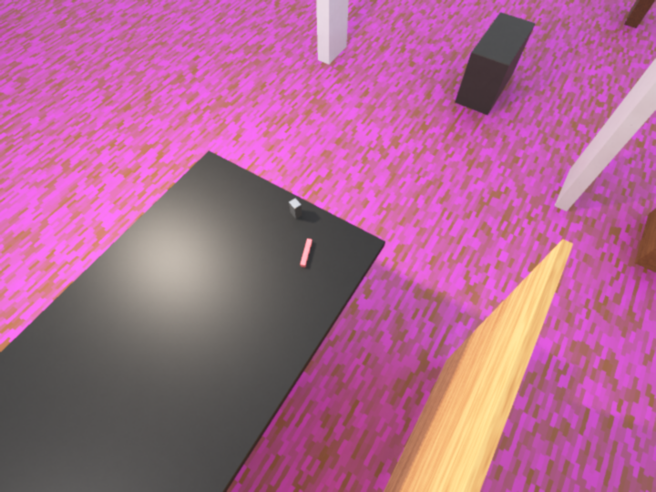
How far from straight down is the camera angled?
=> 30°
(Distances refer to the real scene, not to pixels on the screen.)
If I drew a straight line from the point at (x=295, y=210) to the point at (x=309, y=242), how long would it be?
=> 102mm
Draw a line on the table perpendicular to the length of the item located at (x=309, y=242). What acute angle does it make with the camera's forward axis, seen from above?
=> 78°
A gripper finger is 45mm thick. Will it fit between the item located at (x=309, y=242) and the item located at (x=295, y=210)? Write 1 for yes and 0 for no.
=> 1
